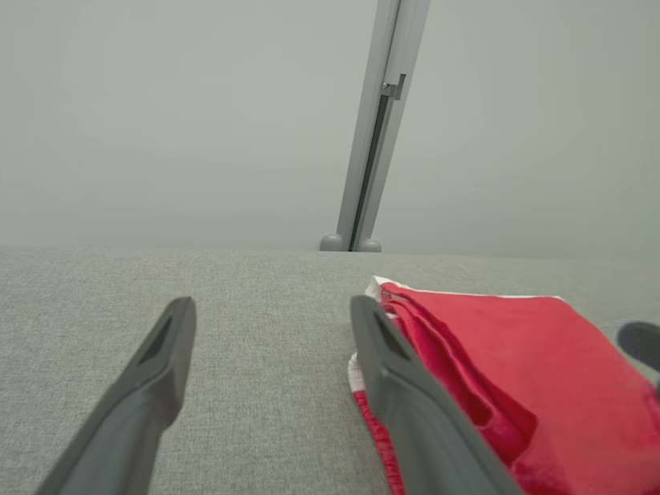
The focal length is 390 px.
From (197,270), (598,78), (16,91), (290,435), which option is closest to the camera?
(290,435)

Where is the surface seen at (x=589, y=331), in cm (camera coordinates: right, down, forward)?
(14.1, 4.6, 22.6)

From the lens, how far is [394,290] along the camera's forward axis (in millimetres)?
229

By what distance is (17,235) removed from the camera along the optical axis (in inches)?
23.95

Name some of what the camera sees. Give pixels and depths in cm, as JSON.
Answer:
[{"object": "garment", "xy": [531, 367], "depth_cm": 18.7}]

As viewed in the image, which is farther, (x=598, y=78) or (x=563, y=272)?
(x=598, y=78)

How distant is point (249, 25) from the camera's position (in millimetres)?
546

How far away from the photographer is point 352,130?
0.644 meters

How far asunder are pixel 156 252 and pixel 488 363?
0.928ft

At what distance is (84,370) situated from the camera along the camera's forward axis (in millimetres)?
198

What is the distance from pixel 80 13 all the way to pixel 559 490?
669 millimetres

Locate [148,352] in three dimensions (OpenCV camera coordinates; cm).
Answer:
(-3.8, 2.2, 7.8)

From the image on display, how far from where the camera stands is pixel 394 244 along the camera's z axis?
0.742 m

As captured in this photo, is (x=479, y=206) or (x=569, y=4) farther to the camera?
(x=479, y=206)

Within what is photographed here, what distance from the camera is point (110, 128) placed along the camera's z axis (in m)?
0.567

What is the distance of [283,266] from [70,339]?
0.177 meters

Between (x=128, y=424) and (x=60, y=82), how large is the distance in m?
0.637

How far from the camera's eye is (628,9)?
61.6 centimetres
